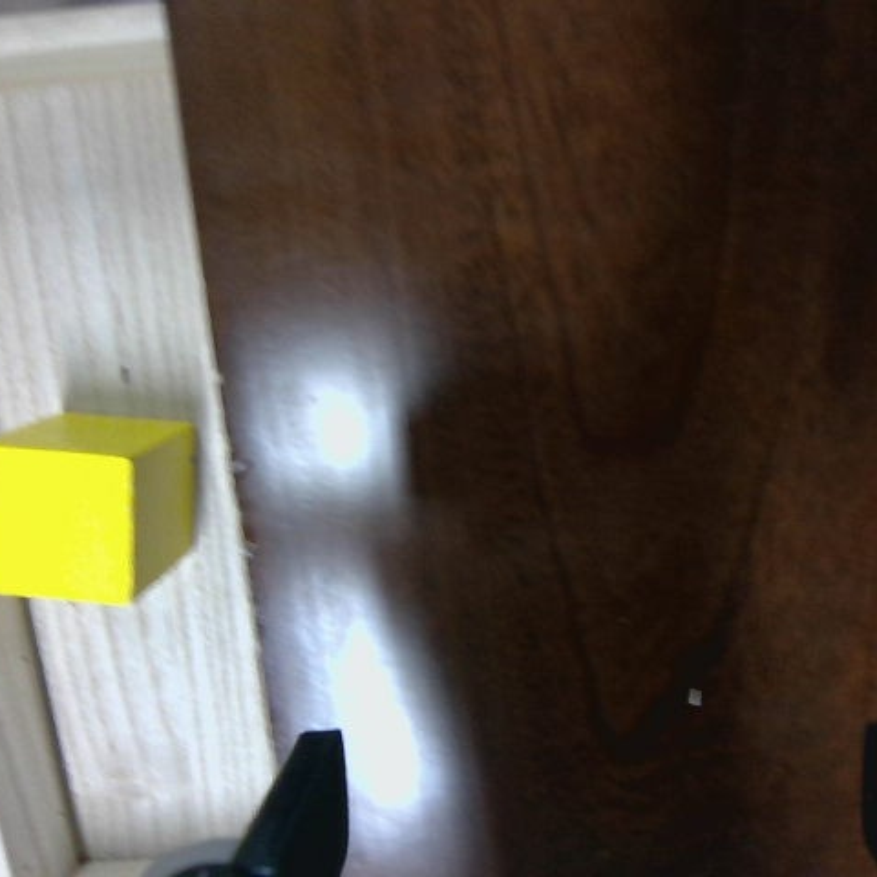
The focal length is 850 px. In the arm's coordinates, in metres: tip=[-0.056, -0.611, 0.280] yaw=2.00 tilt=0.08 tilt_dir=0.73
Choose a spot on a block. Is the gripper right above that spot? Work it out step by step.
Block: pixel (83, 494)
Going straight down, the gripper lands at: (573, 601)
Gap right in the image ~ -0.150 m
Gap up in the image ~ 0.025 m
Image right, in the arm's axes = (cos(yaw), sin(yaw)) = (cos(2.00), sin(2.00)) = (-0.416, 0.909)
Image up, in the arm's axes = (-sin(yaw), cos(yaw)) = (-0.909, -0.416)
Move = gap right * image right + gap up * image up = -0.150 * (-0.416, 0.909) + 0.025 * (-0.909, -0.416) = (0.040, -0.147) m
Target = tip + move = (-0.056, -0.611) + (0.040, -0.147) = (-0.016, -0.758) m
Length of the move = sqrt(0.040**2 + (-0.147)**2) = 0.152 m
Lined up (within 0.02 m)? 0.152 >= 0.02, so no
